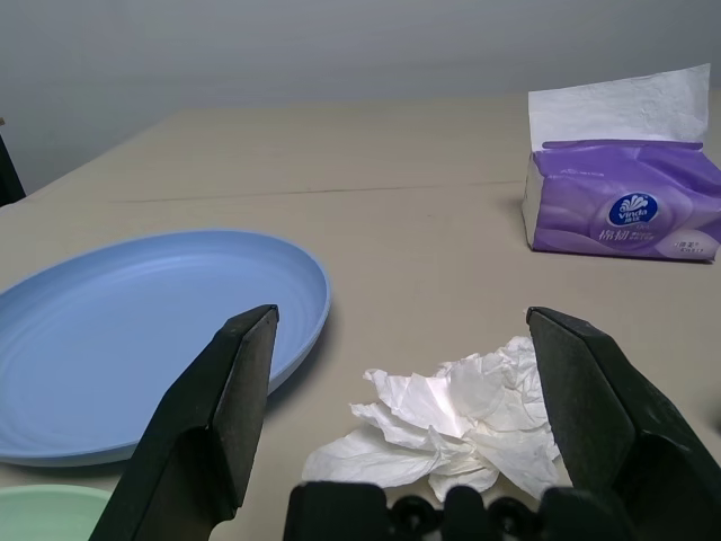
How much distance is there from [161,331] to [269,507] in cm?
13.5

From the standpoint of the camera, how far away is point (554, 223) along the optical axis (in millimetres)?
308

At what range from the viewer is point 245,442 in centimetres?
9.1

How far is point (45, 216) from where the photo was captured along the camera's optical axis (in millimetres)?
450

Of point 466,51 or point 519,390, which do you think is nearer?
point 519,390

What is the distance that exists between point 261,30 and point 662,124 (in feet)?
3.634

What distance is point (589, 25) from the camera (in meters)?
1.091

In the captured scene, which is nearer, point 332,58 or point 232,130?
point 232,130

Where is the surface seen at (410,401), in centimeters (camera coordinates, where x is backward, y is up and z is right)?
(-17.2, -5.0, 1.9)

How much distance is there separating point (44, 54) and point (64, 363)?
1451 millimetres

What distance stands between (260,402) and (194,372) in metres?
0.022

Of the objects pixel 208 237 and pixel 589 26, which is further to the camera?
pixel 589 26

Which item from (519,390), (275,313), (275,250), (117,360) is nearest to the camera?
(275,313)

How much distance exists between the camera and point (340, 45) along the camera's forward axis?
1149 millimetres

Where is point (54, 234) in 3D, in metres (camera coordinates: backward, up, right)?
(-0.403, 0.035, -0.283)

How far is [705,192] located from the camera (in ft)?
0.928

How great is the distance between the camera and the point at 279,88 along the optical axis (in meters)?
1.235

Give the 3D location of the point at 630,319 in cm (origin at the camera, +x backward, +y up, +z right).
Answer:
(-25.3, -2.7, 15.6)

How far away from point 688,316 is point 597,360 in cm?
22.1

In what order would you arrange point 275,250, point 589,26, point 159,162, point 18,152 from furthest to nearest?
point 18,152, point 589,26, point 159,162, point 275,250

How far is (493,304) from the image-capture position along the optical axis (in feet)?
0.894

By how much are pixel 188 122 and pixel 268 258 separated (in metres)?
0.725

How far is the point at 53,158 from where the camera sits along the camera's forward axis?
4.763 feet
